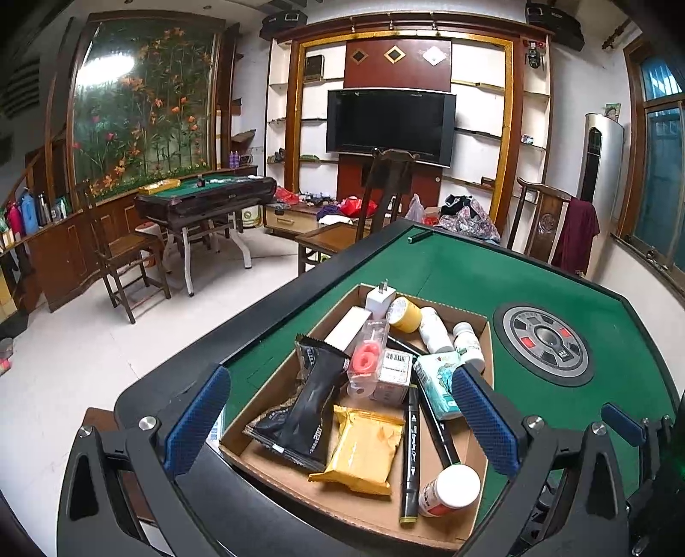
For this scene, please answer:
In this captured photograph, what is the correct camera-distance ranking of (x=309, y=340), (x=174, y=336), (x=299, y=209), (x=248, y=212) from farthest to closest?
(x=248, y=212)
(x=299, y=209)
(x=174, y=336)
(x=309, y=340)

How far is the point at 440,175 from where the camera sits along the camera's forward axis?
6.935 ft

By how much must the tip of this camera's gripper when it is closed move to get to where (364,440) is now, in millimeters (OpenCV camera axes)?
(18, 87, 56)

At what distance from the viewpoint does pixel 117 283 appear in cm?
121.5

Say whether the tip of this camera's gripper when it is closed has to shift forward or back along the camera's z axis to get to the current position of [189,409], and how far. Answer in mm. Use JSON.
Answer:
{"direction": "back", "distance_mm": 62}

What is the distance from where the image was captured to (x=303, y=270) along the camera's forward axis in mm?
1517

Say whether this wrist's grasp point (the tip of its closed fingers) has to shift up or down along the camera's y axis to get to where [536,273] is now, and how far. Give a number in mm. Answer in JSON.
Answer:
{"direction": "up", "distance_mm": 78}

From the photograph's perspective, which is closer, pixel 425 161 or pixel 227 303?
pixel 227 303

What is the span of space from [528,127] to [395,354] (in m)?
2.37

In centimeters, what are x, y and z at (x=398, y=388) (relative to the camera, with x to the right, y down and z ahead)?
(5.4, 9.6, 23.6)

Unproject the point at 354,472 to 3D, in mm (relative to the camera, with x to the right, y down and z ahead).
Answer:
(9, 134, 159)

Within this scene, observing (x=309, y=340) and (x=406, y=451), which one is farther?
(x=309, y=340)

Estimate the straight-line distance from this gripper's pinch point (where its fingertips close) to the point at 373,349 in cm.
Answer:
13.5

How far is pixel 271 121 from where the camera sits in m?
2.55

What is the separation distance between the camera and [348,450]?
0.573ft

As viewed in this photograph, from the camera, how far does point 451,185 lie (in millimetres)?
2129

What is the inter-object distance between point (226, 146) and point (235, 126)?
34.6 cm

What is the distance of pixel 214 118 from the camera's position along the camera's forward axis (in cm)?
245.5

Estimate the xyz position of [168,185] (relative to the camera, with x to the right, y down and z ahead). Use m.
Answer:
(-1.337, -0.789, 1.591)

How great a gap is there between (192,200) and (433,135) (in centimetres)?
191.9

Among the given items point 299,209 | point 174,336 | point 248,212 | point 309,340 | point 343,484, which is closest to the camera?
point 343,484

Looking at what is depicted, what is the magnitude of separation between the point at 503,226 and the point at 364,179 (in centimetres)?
142.0

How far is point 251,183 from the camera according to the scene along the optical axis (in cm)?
164.1

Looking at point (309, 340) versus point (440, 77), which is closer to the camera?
point (309, 340)

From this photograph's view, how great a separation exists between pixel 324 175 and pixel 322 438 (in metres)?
2.87

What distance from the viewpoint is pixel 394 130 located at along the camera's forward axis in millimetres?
2020

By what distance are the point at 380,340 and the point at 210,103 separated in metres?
3.47
